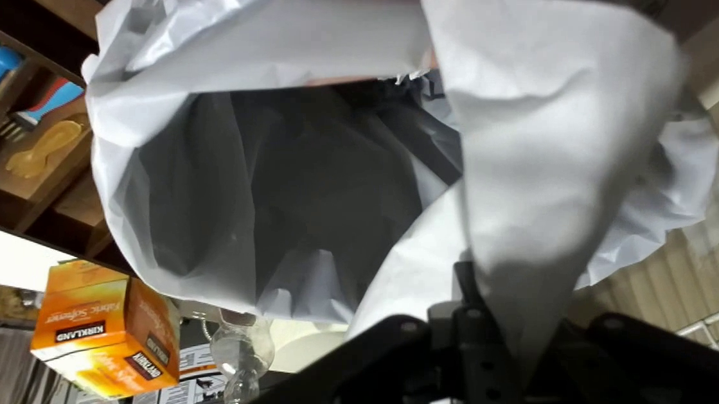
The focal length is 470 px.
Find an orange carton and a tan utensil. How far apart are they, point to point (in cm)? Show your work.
Orange carton: at (88, 321), depth ≈ 56.6 cm
Tan utensil: at (49, 142), depth ≈ 45.9 cm
Gap across the image ≈ 19.7 cm
Depth gap = 56.6 − 45.9 = 10.7 cm
Distance = √(gap across the image² + depth gap²) = √(19.7² + 10.7²) = 22.4 cm
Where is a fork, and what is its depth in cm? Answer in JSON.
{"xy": [58, 100], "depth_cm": 41.5}
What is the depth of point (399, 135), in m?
0.395
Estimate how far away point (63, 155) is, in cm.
47.7
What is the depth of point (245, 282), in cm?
25.0
